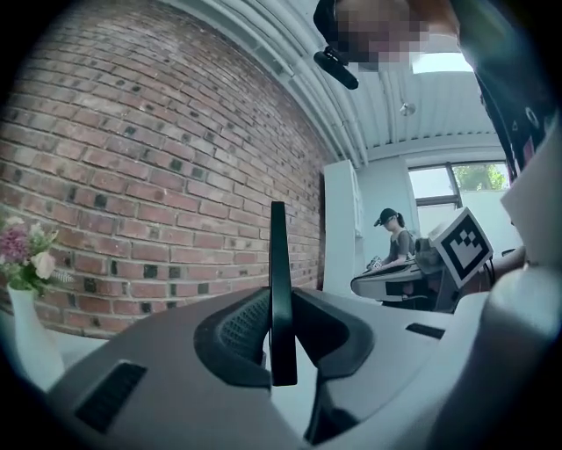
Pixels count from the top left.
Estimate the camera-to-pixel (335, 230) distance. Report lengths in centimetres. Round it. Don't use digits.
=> One hundred eleven centimetres
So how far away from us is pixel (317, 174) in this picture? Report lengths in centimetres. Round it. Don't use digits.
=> One hundred twenty-eight centimetres
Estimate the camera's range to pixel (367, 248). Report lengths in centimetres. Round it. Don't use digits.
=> One hundred ninety-one centimetres
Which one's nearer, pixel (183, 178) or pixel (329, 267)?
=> Pixel (183, 178)
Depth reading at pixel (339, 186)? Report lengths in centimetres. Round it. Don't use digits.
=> One hundred fourteen centimetres
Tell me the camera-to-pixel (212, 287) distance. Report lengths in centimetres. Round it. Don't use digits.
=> Forty-five centimetres
